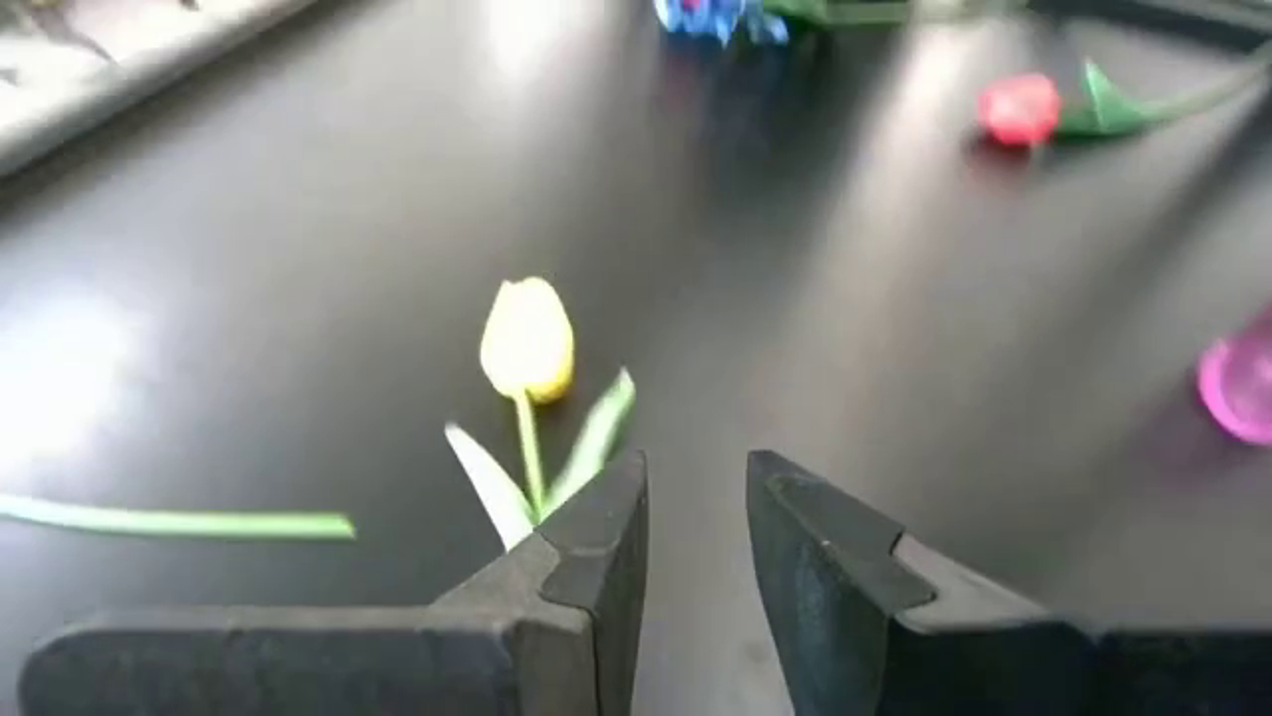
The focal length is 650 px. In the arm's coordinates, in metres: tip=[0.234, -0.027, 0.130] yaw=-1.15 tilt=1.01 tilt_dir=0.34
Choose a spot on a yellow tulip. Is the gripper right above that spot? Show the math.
Yellow tulip: at (527, 339)
Where the gripper would land: (626, 669)
Offset right in the image ~ -0.044 m
Offset up in the image ~ 0.119 m
Image right, in the arm's axes = (cos(yaw), sin(yaw)) = (cos(-1.15), sin(-1.15)) = (0.408, -0.913)
Image up, in the arm's axes = (-sin(yaw), cos(yaw)) = (0.913, 0.408)
Move = offset right * image right + offset up * image up = -0.044 * (0.408, -0.913) + 0.119 * (0.913, 0.408) = (0.091, 0.089) m
New position = tip + move = (0.234, -0.027) + (0.091, 0.089) = (0.325, 0.062) m
Distance to move = sqrt(0.091**2 + 0.089**2) = 0.127 m
Lined up (within 0.02 m)? 0.127 >= 0.02, so no
